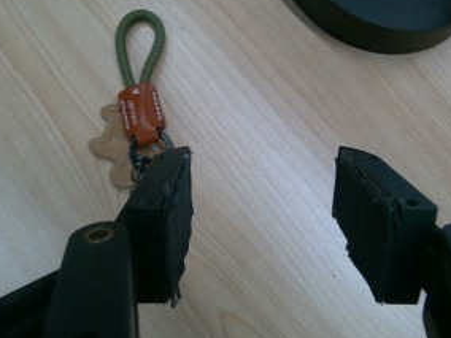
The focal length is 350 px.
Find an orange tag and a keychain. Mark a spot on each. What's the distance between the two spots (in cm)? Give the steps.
Orange tag: at (137, 97), depth ~ 21.8 cm
Keychain: at (132, 140), depth ~ 21.3 cm
Difference in the image plane ~ 2.7 cm
Depth difference = 21.8 - 21.3 = 0.5 cm
Distance = sqrt(difference in the image plane**2 + depth difference**2) = sqrt(2.7**2 + 0.5**2) = 2.7 cm
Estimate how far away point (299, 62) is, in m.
0.245
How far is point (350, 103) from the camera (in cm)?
23.8
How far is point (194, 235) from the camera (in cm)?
21.4
